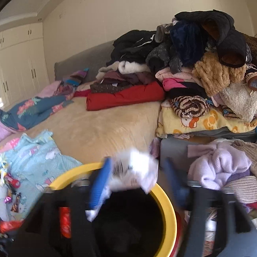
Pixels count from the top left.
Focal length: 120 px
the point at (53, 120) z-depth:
77 centimetres
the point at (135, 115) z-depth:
60 centimetres
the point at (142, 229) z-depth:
17 centimetres
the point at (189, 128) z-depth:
59 centimetres
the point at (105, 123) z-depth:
56 centimetres
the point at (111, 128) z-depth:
51 centimetres
